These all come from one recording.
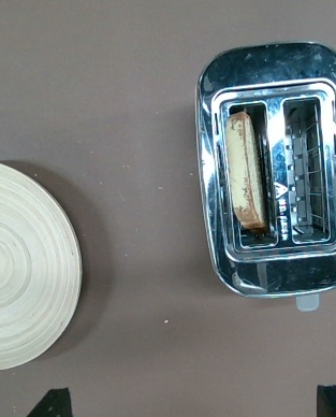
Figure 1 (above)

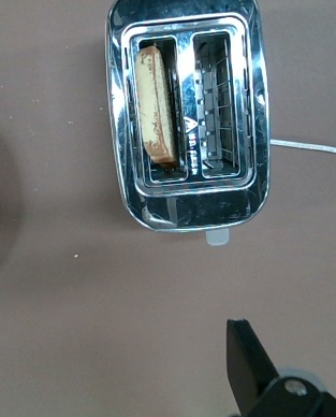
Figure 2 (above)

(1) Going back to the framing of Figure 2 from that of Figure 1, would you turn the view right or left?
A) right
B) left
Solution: A
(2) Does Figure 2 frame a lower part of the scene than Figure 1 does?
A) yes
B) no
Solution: A
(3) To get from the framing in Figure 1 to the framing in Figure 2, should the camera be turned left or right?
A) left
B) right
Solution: B
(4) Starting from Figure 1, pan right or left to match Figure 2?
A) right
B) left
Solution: A
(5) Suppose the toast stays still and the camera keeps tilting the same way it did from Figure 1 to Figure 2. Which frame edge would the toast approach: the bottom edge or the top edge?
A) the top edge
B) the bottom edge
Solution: A
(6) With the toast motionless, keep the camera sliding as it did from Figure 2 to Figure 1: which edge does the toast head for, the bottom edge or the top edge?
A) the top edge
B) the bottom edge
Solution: B
